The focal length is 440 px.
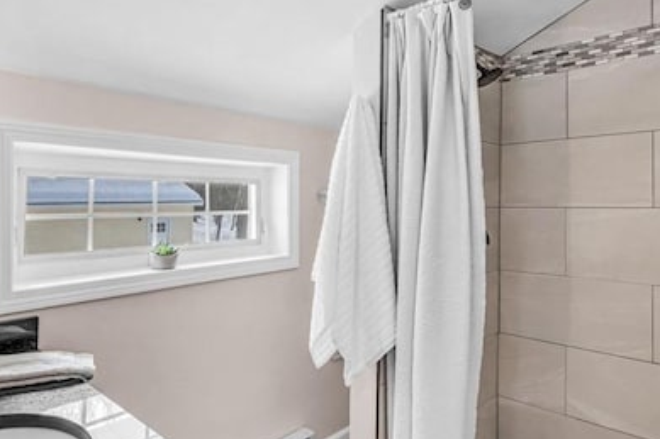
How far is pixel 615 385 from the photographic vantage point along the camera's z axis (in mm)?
1675

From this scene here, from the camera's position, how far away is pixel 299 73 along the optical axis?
168 cm

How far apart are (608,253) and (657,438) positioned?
646mm

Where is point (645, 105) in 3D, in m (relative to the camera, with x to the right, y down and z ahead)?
(1.10, -0.40, 1.59)

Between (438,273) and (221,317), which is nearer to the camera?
(438,273)

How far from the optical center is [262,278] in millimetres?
2007

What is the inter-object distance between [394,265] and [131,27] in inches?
40.7

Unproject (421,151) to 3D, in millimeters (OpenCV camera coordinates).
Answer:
(272, -205, 1340)

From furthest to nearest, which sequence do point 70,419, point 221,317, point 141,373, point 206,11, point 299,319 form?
point 299,319 > point 221,317 > point 141,373 > point 206,11 > point 70,419

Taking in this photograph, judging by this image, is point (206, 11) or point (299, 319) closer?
point (206, 11)

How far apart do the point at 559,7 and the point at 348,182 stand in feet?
3.67

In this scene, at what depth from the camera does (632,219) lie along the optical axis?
163 centimetres

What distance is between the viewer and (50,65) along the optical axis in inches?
48.9

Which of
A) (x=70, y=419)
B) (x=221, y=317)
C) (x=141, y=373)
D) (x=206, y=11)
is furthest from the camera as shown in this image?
(x=221, y=317)

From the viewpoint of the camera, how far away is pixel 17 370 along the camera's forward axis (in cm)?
105

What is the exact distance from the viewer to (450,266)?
1.32 metres

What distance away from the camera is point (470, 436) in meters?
1.37

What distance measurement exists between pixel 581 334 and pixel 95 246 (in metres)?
1.86

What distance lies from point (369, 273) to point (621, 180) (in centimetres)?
102

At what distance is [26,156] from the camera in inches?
55.3

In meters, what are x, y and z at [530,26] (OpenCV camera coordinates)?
(0.79, -0.77, 1.78)

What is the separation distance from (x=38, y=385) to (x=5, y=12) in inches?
36.0

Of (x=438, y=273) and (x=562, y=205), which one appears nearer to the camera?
(x=438, y=273)
